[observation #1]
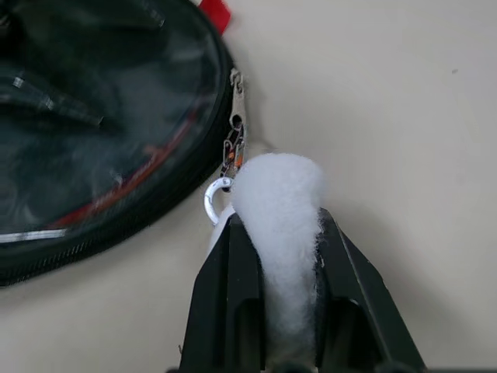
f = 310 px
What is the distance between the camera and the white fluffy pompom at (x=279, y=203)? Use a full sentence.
The estimated depth of the white fluffy pompom at (x=279, y=203) from the camera is 71 mm.
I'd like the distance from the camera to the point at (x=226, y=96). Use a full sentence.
The point at (x=226, y=96) has a depth from the camera of 138 mm.
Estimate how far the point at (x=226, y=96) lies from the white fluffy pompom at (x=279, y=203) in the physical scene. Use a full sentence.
Going straight from the white fluffy pompom at (x=279, y=203) to the point at (x=226, y=96) covers 82 mm.
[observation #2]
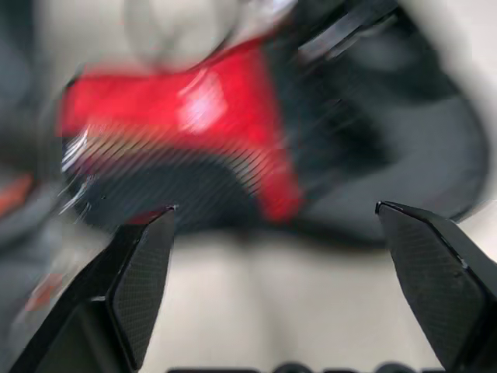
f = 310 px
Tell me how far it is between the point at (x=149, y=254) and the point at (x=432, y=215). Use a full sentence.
Measured point to point, the point at (x=149, y=254) and the point at (x=432, y=215) are 75 mm apart.
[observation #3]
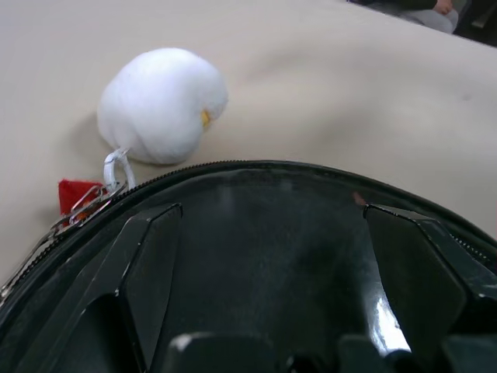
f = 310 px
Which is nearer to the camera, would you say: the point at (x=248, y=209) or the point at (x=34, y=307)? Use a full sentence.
Of the point at (x=34, y=307) and the point at (x=248, y=209), the one nearer the lens is the point at (x=34, y=307).
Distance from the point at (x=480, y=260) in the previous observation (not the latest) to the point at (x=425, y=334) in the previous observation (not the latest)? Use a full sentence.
The segment joining the point at (x=425, y=334) in the previous observation (not the latest) and the point at (x=480, y=260) in the previous observation (not the latest) has a length of 25 mm.
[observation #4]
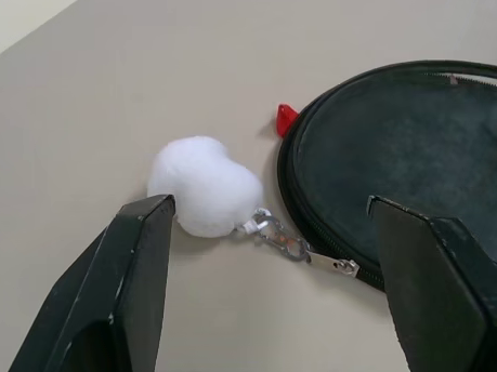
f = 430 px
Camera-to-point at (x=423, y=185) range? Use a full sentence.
The camera is separated from the point at (x=423, y=185) by 213 mm.
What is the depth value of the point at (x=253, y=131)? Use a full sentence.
The camera is separated from the point at (x=253, y=131) by 256 mm.
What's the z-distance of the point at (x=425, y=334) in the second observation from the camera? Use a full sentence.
The point at (x=425, y=334) in the second observation is at a depth of 77 mm.
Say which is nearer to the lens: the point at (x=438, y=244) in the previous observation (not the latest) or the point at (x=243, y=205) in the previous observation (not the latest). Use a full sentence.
Of the point at (x=438, y=244) in the previous observation (not the latest) and the point at (x=243, y=205) in the previous observation (not the latest), the lower depth value goes to the point at (x=438, y=244) in the previous observation (not the latest).
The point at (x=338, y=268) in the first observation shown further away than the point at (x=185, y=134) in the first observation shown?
No.
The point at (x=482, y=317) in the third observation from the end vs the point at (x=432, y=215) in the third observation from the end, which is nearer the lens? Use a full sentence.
Measured from the camera, the closer of the point at (x=482, y=317) in the third observation from the end and the point at (x=432, y=215) in the third observation from the end is the point at (x=482, y=317) in the third observation from the end.
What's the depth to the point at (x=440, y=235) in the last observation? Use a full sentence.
Looking through the camera, the point at (x=440, y=235) in the last observation is about 75 mm away.
